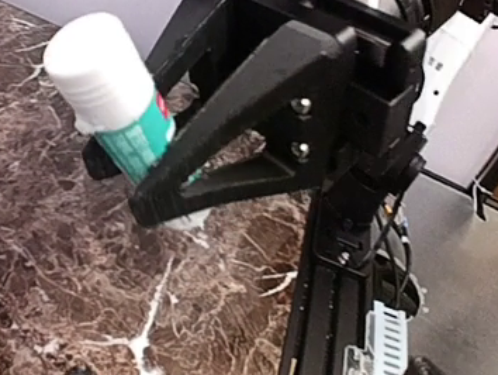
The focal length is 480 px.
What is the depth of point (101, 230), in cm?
41.7
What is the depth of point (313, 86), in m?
0.15
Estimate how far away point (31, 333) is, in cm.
30.8
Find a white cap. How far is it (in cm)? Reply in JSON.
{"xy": [93, 65], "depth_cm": 11.8}
